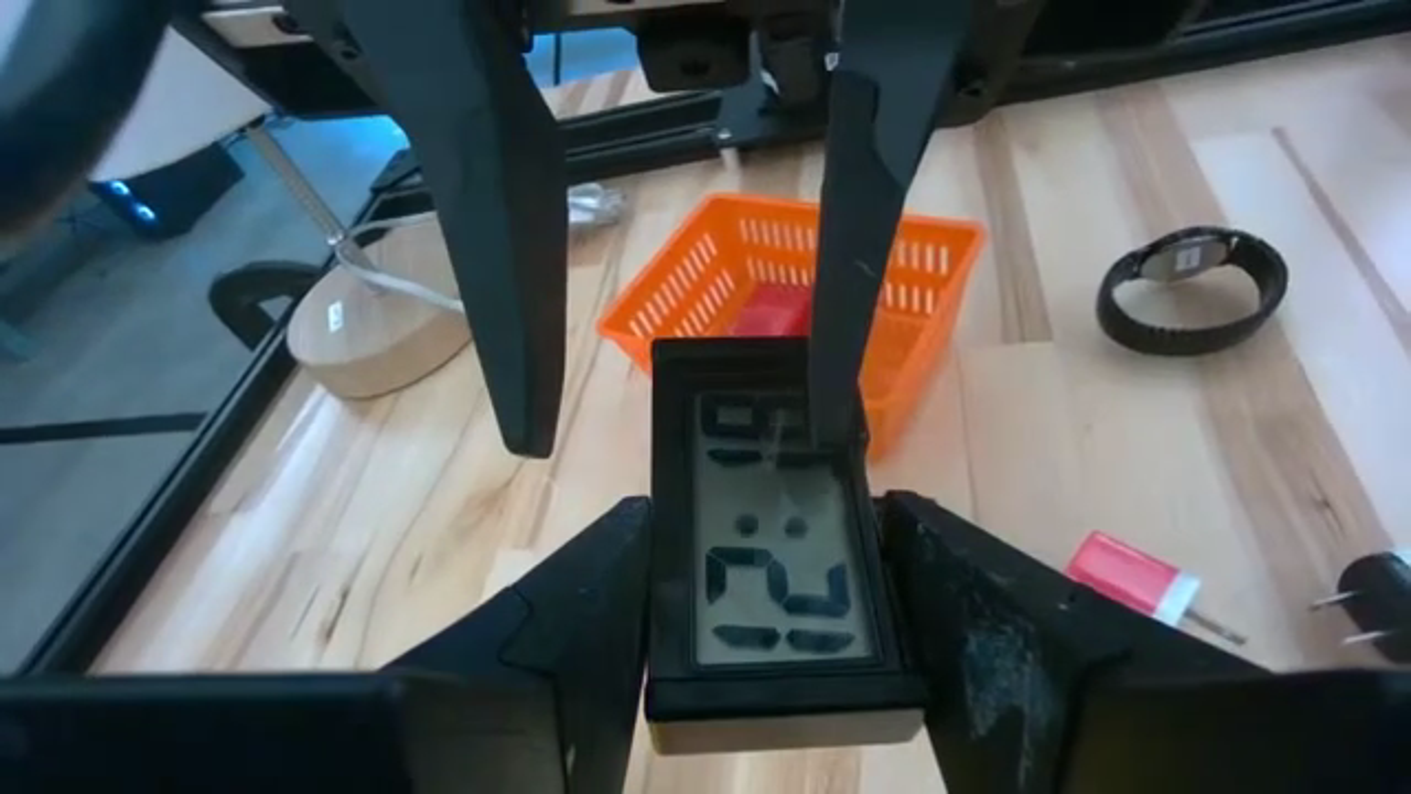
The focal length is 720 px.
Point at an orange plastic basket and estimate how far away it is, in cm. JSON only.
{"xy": [741, 243], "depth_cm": 40.3}
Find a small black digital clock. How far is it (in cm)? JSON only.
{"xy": [777, 658], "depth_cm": 8.8}
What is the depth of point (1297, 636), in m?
0.230
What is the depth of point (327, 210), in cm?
43.0
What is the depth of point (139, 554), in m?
0.404
